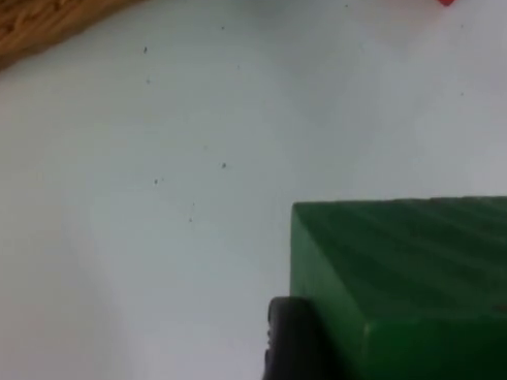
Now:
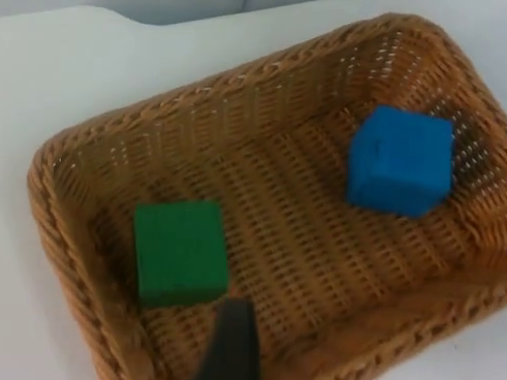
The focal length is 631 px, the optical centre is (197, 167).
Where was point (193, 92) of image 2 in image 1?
out of view
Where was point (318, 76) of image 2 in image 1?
out of view
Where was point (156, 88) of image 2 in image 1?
out of view
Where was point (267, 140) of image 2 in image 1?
out of view
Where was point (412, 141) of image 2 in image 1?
out of view
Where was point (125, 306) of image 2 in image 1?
out of view
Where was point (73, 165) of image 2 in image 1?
out of view
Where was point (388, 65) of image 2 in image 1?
out of view
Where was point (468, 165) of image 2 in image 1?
out of view
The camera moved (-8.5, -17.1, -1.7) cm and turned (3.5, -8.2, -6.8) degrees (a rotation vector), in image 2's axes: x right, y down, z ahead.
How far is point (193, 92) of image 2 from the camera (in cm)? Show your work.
In image 1: out of view, so can't triangulate
Depth ≈ 38.8 cm
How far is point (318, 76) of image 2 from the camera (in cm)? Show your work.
In image 1: out of view, so can't triangulate
Depth ≈ 42.9 cm
